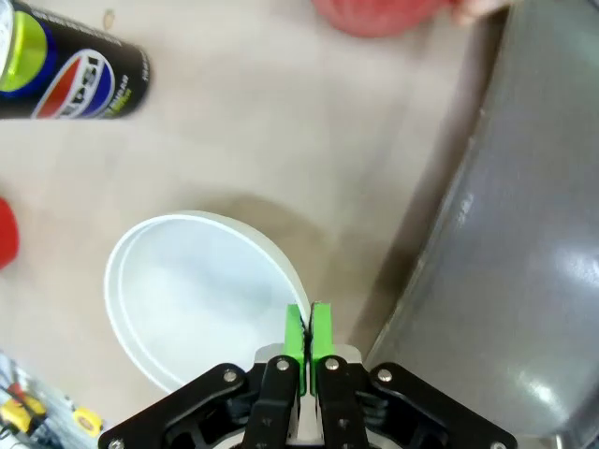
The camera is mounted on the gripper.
Find the real distance, not the image one, between pixel (230, 383) and pixel (266, 155). Roughly is fine.
Answer: 13 centimetres
How far is pixel (104, 63) from where the picture was taken? Roughly is fine.
Answer: 13 centimetres
Tell me which of pixel (489, 180) and pixel (40, 182) is more distant from the lens.
Answer: pixel (40, 182)
Work out how far pixel (230, 383) is from the camera's viewpoint. Roughly is fine.
Answer: 9 centimetres
Give me the depth of pixel (266, 155). Roughly is fine.
Answer: 19 centimetres
i need the depth for pixel (414, 339)
Roughly is fine.
Answer: 21 centimetres
Has pixel (51, 269) got more than 9 centimetres of space between it and the camera?
Answer: yes
